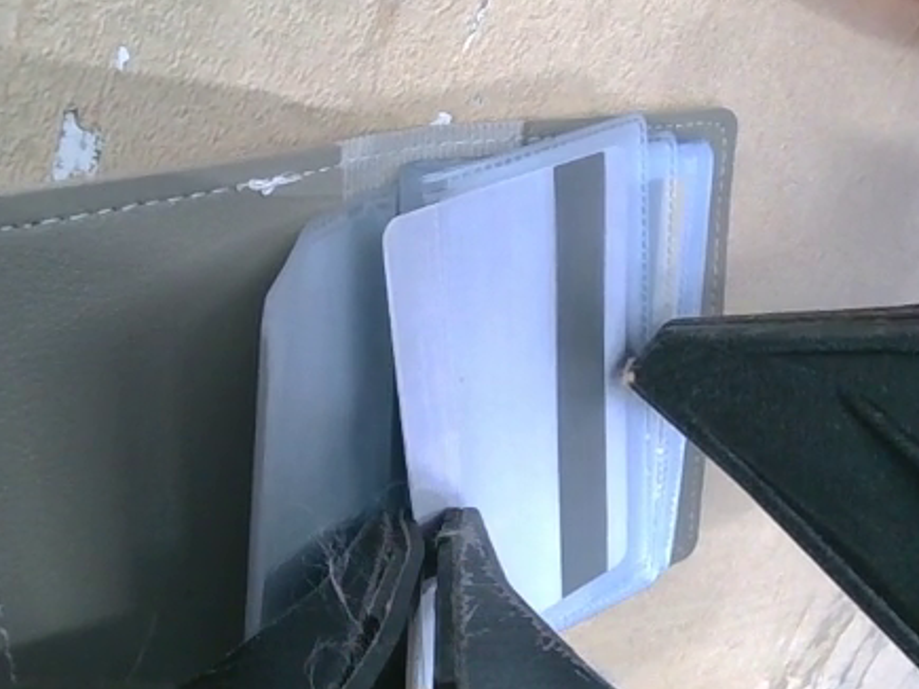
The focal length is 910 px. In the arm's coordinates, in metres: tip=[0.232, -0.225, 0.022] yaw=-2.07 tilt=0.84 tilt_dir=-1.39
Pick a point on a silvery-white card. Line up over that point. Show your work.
Silvery-white card: pixel (501, 370)
Spot straight below the gripper: (383, 501)
Gap right in the picture ≈ 0.017 m
Gap up in the picture ≈ 0.024 m
Picture right, in the arm's axes = (cos(yaw), sin(yaw)) = (cos(-2.07), sin(-2.07)) = (-0.479, -0.878)
Picture up, in the arm's axes = (-sin(yaw), cos(yaw)) = (0.878, -0.479)
Move = gap right × picture right + gap up × picture up = 0.017 × (-0.479, -0.878) + 0.024 × (0.878, -0.479) = (0.013, -0.026) m
Target = tip + move = (0.232, -0.225) + (0.013, -0.026) = (0.245, -0.251) m
Length of the move = √(0.013² + (-0.026)²) = 0.029 m
Already lined up (within 0.02 m)? 0.029 ≥ 0.02, so no
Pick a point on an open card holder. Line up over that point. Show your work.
Open card holder: pixel (98, 370)
Spot straight below the gripper: (383, 501)
Gap right in the picture ≈ -0.045 m
Gap up in the picture ≈ 0.034 m
Picture right, in the arm's axes = (cos(yaw), sin(yaw)) = (cos(-2.07), sin(-2.07)) = (-0.479, -0.878)
Picture up, in the arm's axes = (-sin(yaw), cos(yaw)) = (0.878, -0.479)
Move = gap right × picture right + gap up × picture up = -0.045 × (-0.479, -0.878) + 0.034 × (0.878, -0.479) = (0.051, 0.023) m
Target = tip + move = (0.232, -0.225) + (0.051, 0.023) = (0.283, -0.202) m
Length of the move = √(0.051² + 0.023²) = 0.056 m
Already lined up (within 0.02 m)? 0.056 ≥ 0.02, so no
